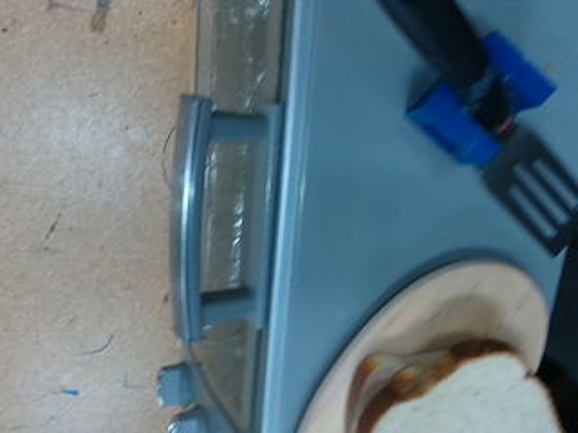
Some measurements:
What's the spatial distance between the surface at column 548, row 275 and the toast at column 461, row 388?
(a) 6.4 inches (b) 2.2 inches (c) 4.5 inches (d) 3.2 inches
(c)
Which is further into the scene, the surface at column 22, row 65 or the black spatula at column 542, row 181?
(a) the surface at column 22, row 65 (b) the black spatula at column 542, row 181
(a)
How far is the toast at column 461, row 388 from me, looking through this camera?
(a) 7.3 inches (b) 16.3 inches (c) 10.9 inches
(c)
Distance of the surface at column 37, row 213 from the lens?
(a) 12.0 inches (b) 19.8 inches
(b)
How far would I have to move to get from the oven roof at column 342, row 217 to the black spatula at column 542, row 181 in a straight line?
(a) 4.8 inches (b) 2.9 inches (c) 8.1 inches
(a)
whether the oven roof at column 342, row 217 is farther from the viewer than the surface at column 548, row 275
(a) No (b) Yes
(a)
Tell me which of the plate at column 470, row 307 and the surface at column 65, row 193 sits nearer to the lens.
(a) the surface at column 65, row 193 (b) the plate at column 470, row 307
(b)
How far into the scene is the surface at column 248, row 358, counting from the camera?
(a) 20.8 inches (b) 13.1 inches (c) 52.7 inches (d) 33.1 inches
(b)
